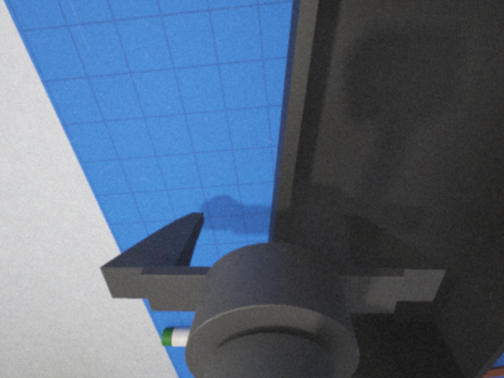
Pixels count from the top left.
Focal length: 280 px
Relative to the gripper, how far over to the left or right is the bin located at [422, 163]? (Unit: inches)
Right by 4.0in
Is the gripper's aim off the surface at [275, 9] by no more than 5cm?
No
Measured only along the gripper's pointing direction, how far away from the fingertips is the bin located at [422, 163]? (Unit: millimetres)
Approx. 38mm
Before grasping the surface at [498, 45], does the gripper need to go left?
No
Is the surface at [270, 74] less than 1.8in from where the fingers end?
No
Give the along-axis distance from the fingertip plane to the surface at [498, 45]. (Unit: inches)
Approx. 1.5in
